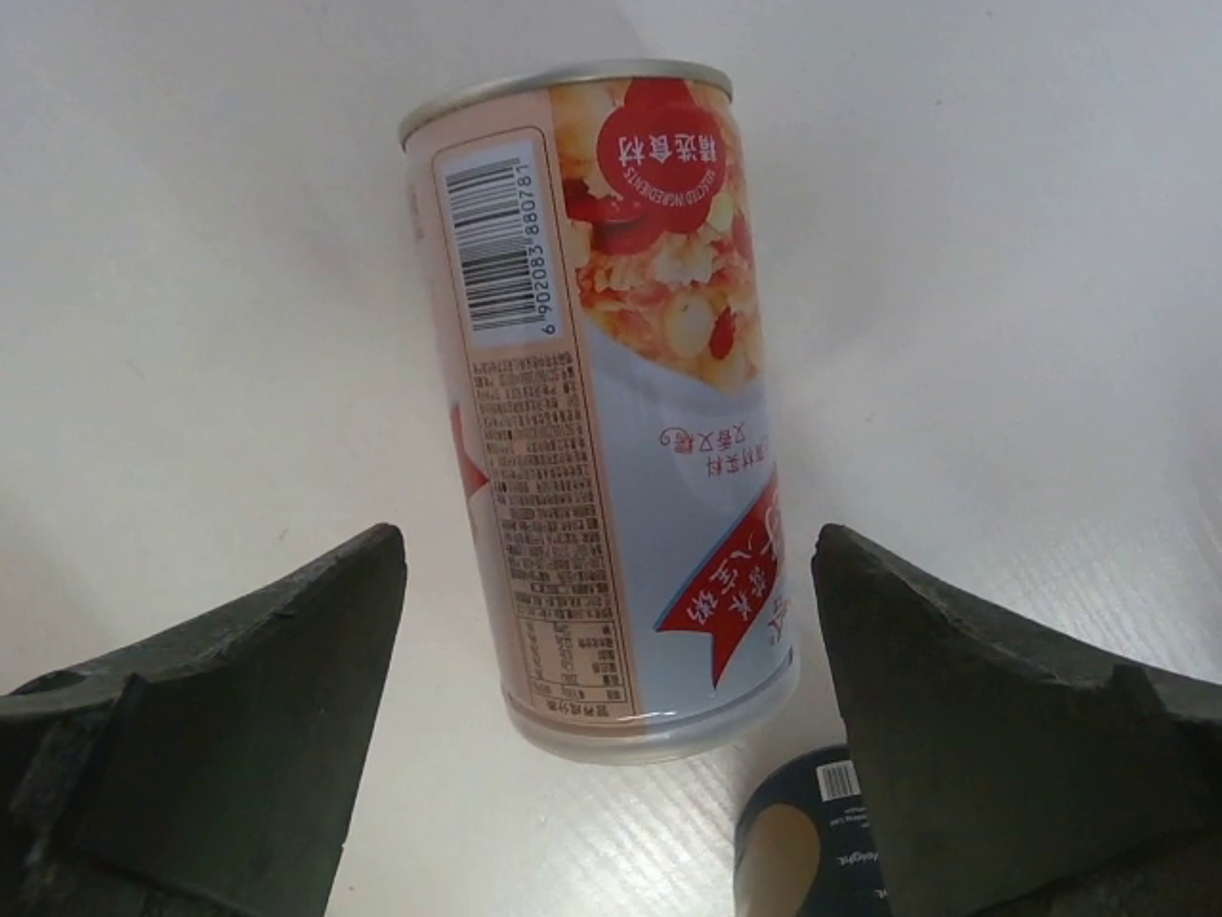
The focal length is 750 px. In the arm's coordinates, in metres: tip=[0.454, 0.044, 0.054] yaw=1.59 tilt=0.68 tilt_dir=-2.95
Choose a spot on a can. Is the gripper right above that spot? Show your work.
Can: at (579, 191)
Spot straight below the gripper: (607, 542)
Gap right in the picture ≈ -0.001 m
Gap up in the picture ≈ 0.064 m
Picture right, in the arm's axes = (cos(yaw), sin(yaw)) = (cos(1.59), sin(1.59)) = (-0.019, 1.000)
Picture up, in the arm's axes = (-sin(yaw), cos(yaw)) = (-1.000, -0.019)
Move = gap right · picture right + gap up · picture up = -0.001 · (-0.019, 1.000) + 0.064 · (-1.000, -0.019) = (-0.064, -0.002) m
Target = tip + move = (0.454, 0.044) + (-0.064, -0.002) = (0.390, 0.042) m
Length of the move = √((-0.064)² + (-0.002)²) = 0.064 m
Lined up (within 0.02 m)? 0.064 ≥ 0.02, so no
